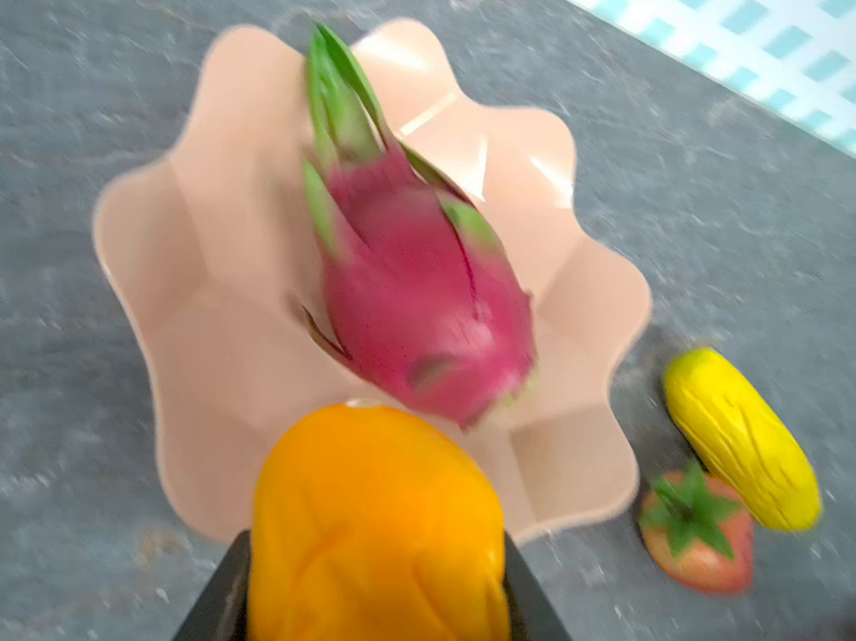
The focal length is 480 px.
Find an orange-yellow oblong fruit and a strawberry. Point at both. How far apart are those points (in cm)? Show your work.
Orange-yellow oblong fruit: pixel (379, 613), depth ≈ 7.0 cm
Strawberry: pixel (693, 518), depth ≈ 25.1 cm
Offset in the image plane ≈ 18.3 cm
Depth offset = 25.1 - 7.0 = 18.1 cm
Total distance = √(offset in the image plane² + depth offset²) = √(18.3² + 18.1²) = 25.7 cm
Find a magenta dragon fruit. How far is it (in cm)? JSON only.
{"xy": [426, 302], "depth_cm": 18.6}
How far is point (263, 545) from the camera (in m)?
0.081
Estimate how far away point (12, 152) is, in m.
0.228
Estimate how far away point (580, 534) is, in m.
0.270
